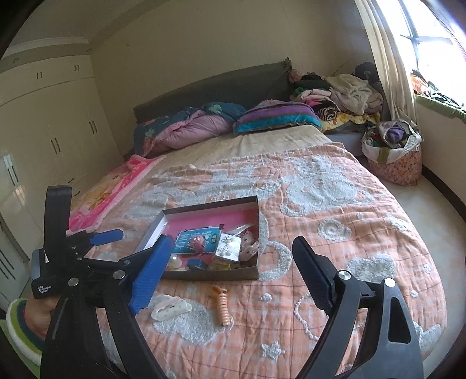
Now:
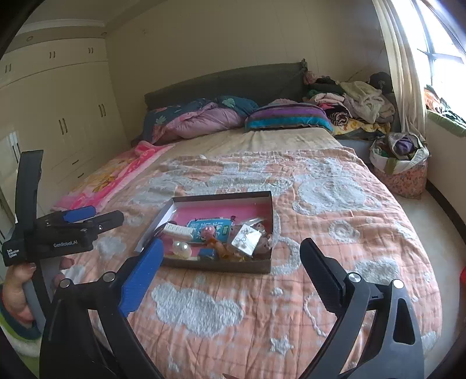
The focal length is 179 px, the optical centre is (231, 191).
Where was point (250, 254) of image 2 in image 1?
[236, 261]
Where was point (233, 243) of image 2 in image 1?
[217, 253]
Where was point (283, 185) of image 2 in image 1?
[271, 188]
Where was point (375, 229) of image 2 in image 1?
[367, 224]
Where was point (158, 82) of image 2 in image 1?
[145, 94]
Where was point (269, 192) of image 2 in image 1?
[256, 197]
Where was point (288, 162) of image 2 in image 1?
[276, 164]
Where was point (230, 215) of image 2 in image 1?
[219, 223]
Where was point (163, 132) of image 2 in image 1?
[153, 144]
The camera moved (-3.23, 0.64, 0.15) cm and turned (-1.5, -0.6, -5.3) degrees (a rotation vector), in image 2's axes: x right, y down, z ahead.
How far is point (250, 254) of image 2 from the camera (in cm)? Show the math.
In image 1: (236, 261)
Lens distortion: too large to triangulate
Estimated depth: about 28.9 cm
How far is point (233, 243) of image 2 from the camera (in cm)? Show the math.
In image 1: (217, 253)
Lens distortion: small
Corrected for the turn = (217, 253) rotated by (1.5, 0.6, 5.3) degrees = (214, 246)
Shift in x = 214 - 233 = -19 px
Pixels from centre = 214 - 231 = -17 px
Depth = (focal length * move right - pixels from centre * move ahead) / shift = (179 * (-3.23) - (-17) * 0.15) / (-19) = (-578.17 - (-2.55)) / (-19) = -575.62 / (-19) = 30.3 cm
